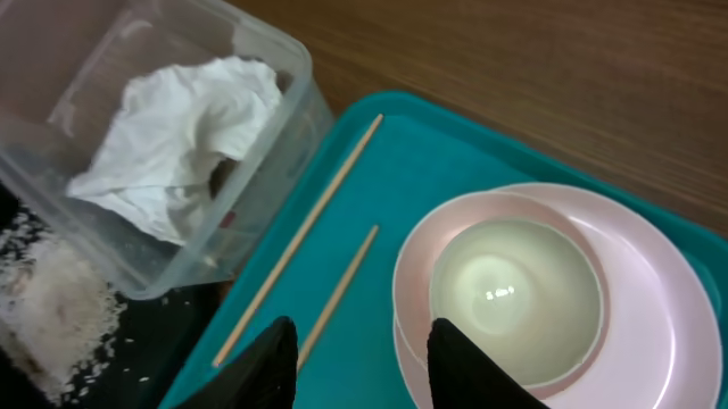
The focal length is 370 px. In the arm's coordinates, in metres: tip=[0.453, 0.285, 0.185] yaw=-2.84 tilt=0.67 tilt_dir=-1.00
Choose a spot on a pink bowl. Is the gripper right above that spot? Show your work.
Pink bowl: pixel (481, 206)
Where the gripper would land: (409, 306)
Gap right in the image ≈ 0.050 m
Gap up in the image ≈ 0.067 m
Image right, in the arm's axes = (cos(yaw), sin(yaw)) = (cos(-2.84), sin(-2.84)) = (-0.955, -0.297)
Image up, in the arm's axes = (-sin(yaw), cos(yaw)) = (0.297, -0.955)
Move = gap right · image right + gap up · image up = 0.050 · (-0.955, -0.297) + 0.067 · (0.297, -0.955) = (-0.028, -0.079) m
Goal = tip + move = (0.453, 0.285) + (-0.028, -0.079) = (0.425, 0.206) m
Length of the move = √((-0.028)² + (-0.079)²) = 0.084 m
Lined up (within 0.02 m)? 0.084 ≥ 0.02, so no
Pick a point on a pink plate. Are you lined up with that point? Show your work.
Pink plate: pixel (655, 369)
Where the gripper would land: (409, 306)
Gap right in the image ≈ 0.146 m
Gap up in the image ≈ -0.037 m
Image right, in the arm's axes = (cos(yaw), sin(yaw)) = (cos(-2.84), sin(-2.84)) = (-0.955, -0.297)
Image up, in the arm's axes = (-sin(yaw), cos(yaw)) = (0.297, -0.955)
Move = gap right · image right + gap up · image up = 0.146 · (-0.955, -0.297) + (-0.037) · (0.297, -0.955) = (-0.150, -0.008) m
Goal = tip + move = (0.453, 0.285) + (-0.150, -0.008) = (0.303, 0.277) m
Length of the move = √((-0.150)² + (-0.008)²) = 0.150 m
Lined up (within 0.02 m)? 0.150 ≥ 0.02, so no
